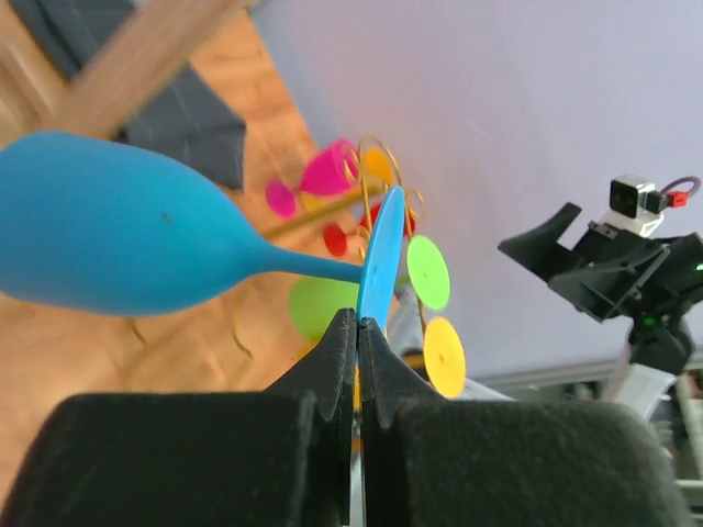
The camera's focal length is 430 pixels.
[request] Work out how far pixel column 558, row 200 is from the camera's viewpoint. Use cm.
[reply] ~83 centimeters.
[request] How far is pixel column 154, row 55 from me, looking through this camera? Use cm.
[reply] ~35 centimeters.
[request] the depth at pixel column 92, row 381? Use cm.
[reply] ~46 centimeters.
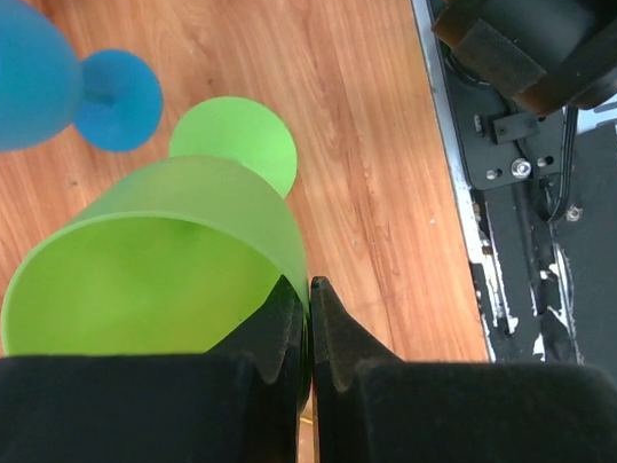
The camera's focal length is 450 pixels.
[request] Work out how far pixel column 596, row 165 is from the camera's viewpoint. Use cm.
[reply] ~31 centimeters.
[request] How far is pixel column 590, row 95 from me, looking through this camera? Use cm.
[reply] ~19 centimeters.
[request] the depth at pixel column 414, row 126? Use cm.
[reply] ~32 centimeters.
